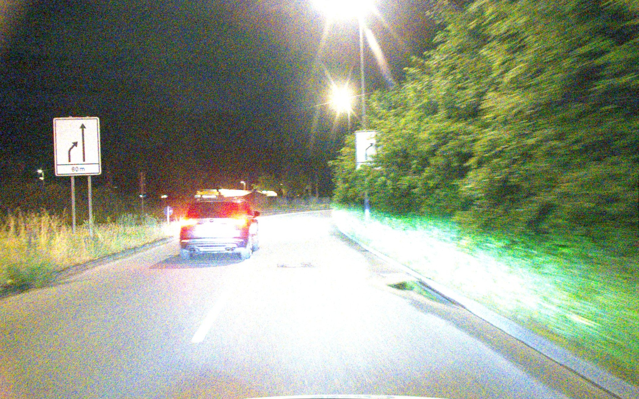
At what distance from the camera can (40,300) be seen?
8421mm

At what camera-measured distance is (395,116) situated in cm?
2387

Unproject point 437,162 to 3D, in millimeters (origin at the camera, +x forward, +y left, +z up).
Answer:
(12469, -2622, 756)

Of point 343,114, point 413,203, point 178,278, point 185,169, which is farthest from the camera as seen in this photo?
point 185,169

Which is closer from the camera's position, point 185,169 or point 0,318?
point 0,318

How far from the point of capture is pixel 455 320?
6.92 meters

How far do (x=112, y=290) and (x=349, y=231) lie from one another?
47.6 feet

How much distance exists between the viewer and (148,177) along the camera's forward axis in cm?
5064

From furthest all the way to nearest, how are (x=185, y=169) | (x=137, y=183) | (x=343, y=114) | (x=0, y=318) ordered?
(x=185, y=169)
(x=137, y=183)
(x=343, y=114)
(x=0, y=318)

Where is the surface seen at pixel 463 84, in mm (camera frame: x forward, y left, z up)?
(14139, -3647, 2810)

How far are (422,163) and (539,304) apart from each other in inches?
394

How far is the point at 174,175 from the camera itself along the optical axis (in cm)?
5300

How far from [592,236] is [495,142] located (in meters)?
2.39

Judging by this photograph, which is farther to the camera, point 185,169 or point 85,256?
point 185,169

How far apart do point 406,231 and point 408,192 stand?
1.56 m

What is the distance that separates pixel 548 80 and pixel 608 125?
6.07 ft

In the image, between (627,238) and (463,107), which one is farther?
(463,107)

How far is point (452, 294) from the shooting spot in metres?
8.34

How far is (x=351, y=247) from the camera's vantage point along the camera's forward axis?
17514 mm

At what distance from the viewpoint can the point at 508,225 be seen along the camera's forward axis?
374 inches

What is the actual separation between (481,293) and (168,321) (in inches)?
168

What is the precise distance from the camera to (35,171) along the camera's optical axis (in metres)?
65.9

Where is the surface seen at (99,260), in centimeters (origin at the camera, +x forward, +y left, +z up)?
(1319, 553, -151)
